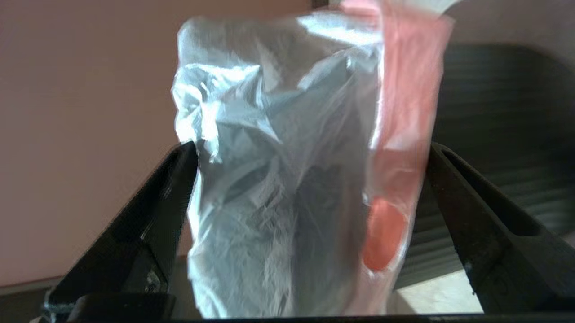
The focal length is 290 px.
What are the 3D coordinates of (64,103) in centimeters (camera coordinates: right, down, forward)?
(-48.2, -12.5, 61.2)

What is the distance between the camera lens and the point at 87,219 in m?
0.673

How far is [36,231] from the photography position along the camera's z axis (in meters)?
0.649

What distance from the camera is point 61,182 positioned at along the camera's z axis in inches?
25.26

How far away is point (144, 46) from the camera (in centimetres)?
62.7

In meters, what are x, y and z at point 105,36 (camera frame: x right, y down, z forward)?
(-0.389, -0.267, 0.605)

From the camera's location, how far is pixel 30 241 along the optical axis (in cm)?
65.0

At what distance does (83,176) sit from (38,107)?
0.168 m

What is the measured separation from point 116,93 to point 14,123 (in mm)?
209

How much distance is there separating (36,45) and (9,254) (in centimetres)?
46.7

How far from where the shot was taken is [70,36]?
1.940ft

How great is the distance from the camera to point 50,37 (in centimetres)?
58.3

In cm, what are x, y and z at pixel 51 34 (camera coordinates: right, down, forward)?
(-48.4, -26.1, 58.3)

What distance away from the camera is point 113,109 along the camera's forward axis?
2.092 feet

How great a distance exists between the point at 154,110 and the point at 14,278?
1.667 ft

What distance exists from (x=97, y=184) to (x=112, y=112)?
0.171 meters

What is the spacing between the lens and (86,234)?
2.226 feet

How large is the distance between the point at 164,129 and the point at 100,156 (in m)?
0.154
